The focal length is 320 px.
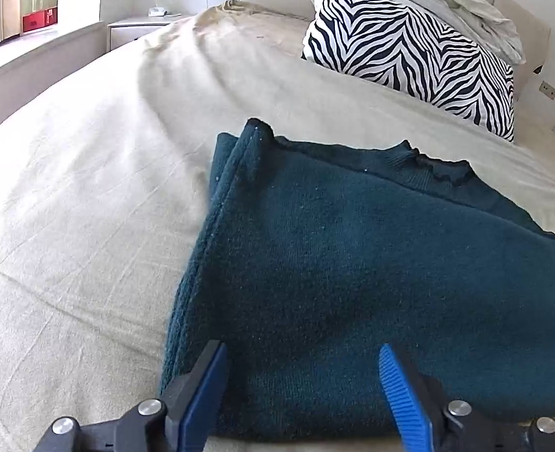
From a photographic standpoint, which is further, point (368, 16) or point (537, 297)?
point (368, 16)

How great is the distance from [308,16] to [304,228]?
155.9 centimetres

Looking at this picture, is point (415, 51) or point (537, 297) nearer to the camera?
point (537, 297)

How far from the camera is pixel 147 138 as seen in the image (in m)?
0.284

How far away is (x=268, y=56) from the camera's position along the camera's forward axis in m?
0.595

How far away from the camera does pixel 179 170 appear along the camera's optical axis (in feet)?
0.838

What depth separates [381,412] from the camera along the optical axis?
135 mm

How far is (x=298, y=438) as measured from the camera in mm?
127

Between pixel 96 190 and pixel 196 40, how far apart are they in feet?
1.882

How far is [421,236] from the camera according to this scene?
235 mm

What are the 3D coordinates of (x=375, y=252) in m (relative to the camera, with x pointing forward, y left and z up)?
(0.213, -0.068, -0.017)

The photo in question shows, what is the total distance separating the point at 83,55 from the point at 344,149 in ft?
5.238

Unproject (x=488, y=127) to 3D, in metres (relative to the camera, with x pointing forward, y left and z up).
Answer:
(0.651, -0.521, 0.266)

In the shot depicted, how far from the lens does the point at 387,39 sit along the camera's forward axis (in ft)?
2.041

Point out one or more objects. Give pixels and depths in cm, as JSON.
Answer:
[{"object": "beige bed sheet", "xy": [42, 239], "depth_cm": 17.7}, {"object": "dark teal knit sweater", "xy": [380, 275], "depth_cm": 19.9}, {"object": "zebra-print pillow", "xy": [416, 52], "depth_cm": 62.4}]

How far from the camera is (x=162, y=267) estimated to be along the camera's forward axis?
0.184 m

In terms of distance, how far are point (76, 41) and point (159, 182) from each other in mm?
1531

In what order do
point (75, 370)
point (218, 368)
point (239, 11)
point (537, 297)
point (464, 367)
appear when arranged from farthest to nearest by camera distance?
point (239, 11)
point (537, 297)
point (464, 367)
point (75, 370)
point (218, 368)
